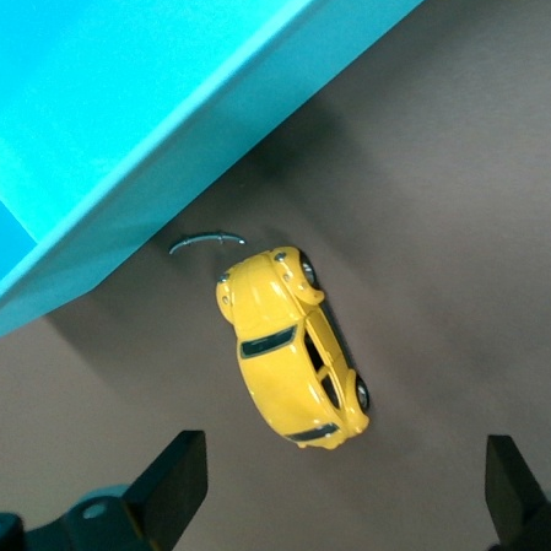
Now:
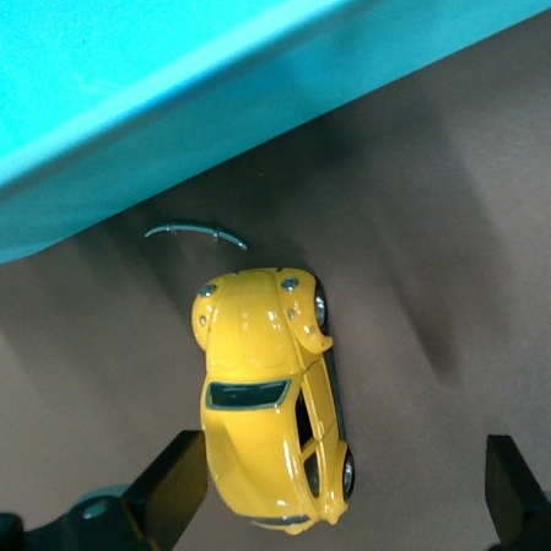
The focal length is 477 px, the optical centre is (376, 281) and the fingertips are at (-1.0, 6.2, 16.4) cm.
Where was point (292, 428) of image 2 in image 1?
[305, 358]
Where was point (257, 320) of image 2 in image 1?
[263, 289]
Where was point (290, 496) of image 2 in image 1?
[318, 412]
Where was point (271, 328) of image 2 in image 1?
[274, 291]
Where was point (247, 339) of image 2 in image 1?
[259, 304]
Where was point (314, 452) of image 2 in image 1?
[327, 374]
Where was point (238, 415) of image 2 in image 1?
[264, 357]
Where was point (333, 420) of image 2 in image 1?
[339, 352]
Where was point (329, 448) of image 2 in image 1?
[340, 372]
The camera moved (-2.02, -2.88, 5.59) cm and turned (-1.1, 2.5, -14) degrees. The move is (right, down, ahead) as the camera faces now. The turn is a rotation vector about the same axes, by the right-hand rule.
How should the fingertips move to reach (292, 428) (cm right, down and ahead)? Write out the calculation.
Match in image 1: (305, 358)
Lens distortion: small
With the camera's turn undone = (305, 358) rotated by (1.1, -2.5, 14) degrees = (268, 327)
Parallax in y = 327 − 428 = -101 px
Pixels from centre = 327 − 281 = 46 px
Depth = (focal length × move down − pixels from centre × move ahead) ÷ parallax = (477 × (-2.88) − 46 × 5.59) ÷ (-101) = (-1373.76 − 257.14) ÷ (-101) = -1630.9 ÷ (-101) = 16.1 cm
Right of the camera = (x − centre x) × depth ÷ focal length = (292 − 376) × 16.1 ÷ 477 = -2.8 cm
Down from the camera = (y − centre y) × depth ÷ focal length = (428 − 281) × 16.1 ÷ 477 = 5.0 cm
Offset = (right, down, depth) − fingertips = (-2.8, 5.0, 16.1) − (-1.0, 6.2, 16.4) = (-1.8, -1.2, -0.3) cm
Would the fingertips close on that exact spot? maybe
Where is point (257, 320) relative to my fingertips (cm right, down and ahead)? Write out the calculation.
Match in image 1: (263, 289)
Lens distortion: small
With the camera's turn undone = (263, 289) rotated by (1.1, -2.5, 14) degrees = (243, 250)
Parallax in y = 250 − 320 = -70 px
Pixels from centre = 250 − 281 = -31 px
Depth = (focal length × move down − pixels from centre × move ahead) ÷ parallax = (477 × (-2.88) − (-31) × 5.59) ÷ (-70) = (-1373.76 − (-173.29)) ÷ (-70) = -1200.47 ÷ (-70) = 17.1 cm
Right of the camera = (x − centre x) × depth ÷ focal length = (257 − 376) × 17.1 ÷ 477 = -4.3 cm
Down from the camera = (y − centre y) × depth ÷ focal length = (320 − 281) × 17.1 ÷ 477 = 1.4 cm
Offset = (right, down, depth) − fingertips = (-4.3, 1.4, 17.1) − (-1.0, 6.2, 16.4) = (-3.3, -4.8, 0.7) cm
Would the fingertips close on that exact spot? no
